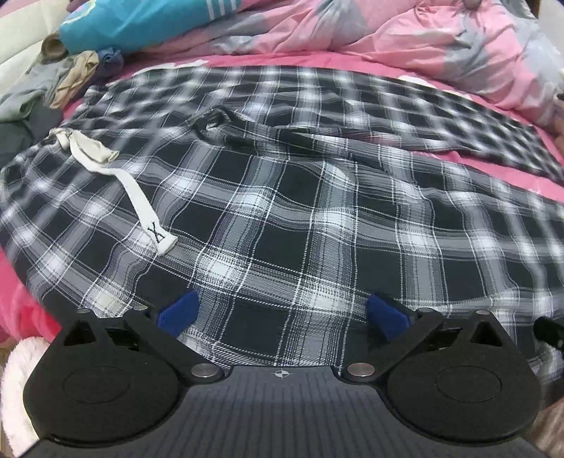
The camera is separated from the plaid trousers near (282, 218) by 0.176 meters.
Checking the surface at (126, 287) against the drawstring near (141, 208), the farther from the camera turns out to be the drawstring near (141, 208).
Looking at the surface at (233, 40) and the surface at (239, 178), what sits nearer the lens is the surface at (239, 178).
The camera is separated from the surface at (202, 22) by 0.435 meters.
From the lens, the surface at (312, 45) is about 0.469 meters away.
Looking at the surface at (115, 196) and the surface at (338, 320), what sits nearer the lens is the surface at (338, 320).
